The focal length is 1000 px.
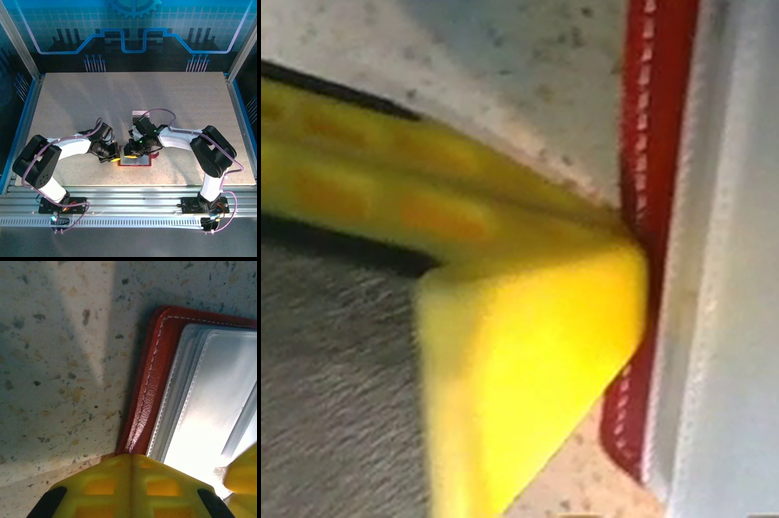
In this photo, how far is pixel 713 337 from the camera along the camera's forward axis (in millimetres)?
113

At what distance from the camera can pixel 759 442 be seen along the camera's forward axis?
0.114 m

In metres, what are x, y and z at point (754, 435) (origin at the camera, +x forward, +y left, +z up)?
(0.115, -0.027, -0.020)

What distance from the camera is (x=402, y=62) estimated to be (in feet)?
0.524

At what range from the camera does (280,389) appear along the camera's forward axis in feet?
0.316

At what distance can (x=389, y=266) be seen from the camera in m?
0.094

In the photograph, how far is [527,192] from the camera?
0.124m

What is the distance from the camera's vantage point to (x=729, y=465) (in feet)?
0.395

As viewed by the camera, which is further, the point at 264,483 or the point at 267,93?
the point at 267,93

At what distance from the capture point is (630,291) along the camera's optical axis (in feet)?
0.398

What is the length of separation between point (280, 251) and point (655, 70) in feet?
0.149

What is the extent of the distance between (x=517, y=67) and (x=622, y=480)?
0.067 meters

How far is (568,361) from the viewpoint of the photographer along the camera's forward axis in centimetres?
11.4

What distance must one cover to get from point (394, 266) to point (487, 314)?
0.42 inches

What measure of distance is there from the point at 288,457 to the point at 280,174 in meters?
0.028

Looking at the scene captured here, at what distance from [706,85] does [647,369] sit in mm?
47

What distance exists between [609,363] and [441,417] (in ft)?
0.095

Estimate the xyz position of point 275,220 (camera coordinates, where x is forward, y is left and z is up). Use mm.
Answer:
(94, 22, 4)

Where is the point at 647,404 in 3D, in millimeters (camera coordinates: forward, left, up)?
(139, -18, -20)
